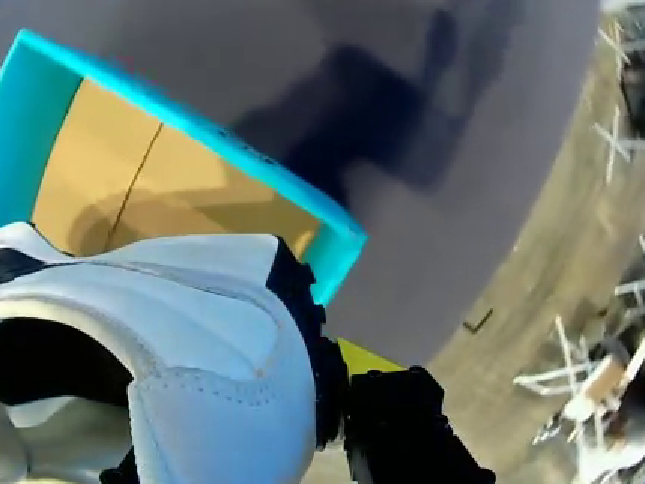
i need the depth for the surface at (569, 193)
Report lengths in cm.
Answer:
Depth: 119.9 centimetres.
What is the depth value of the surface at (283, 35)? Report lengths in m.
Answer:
Roughly 0.294 metres from the viewpoint.
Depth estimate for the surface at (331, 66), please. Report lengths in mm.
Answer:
Roughly 307 millimetres.
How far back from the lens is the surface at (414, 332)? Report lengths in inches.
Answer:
Approximately 15.6 inches.
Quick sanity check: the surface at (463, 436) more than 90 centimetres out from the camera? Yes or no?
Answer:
Yes.
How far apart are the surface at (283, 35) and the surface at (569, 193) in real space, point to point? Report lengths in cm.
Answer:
Somewhere around 154.7 centimetres.
